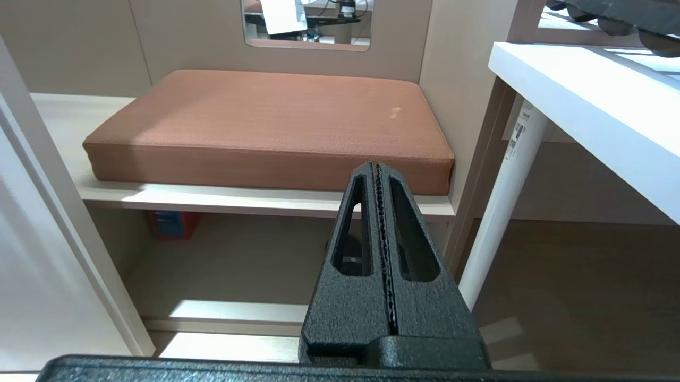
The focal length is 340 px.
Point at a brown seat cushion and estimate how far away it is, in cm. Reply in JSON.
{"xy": [248, 129], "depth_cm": 64.4}
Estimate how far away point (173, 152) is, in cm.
60.1
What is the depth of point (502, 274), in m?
1.019
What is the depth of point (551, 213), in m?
1.283
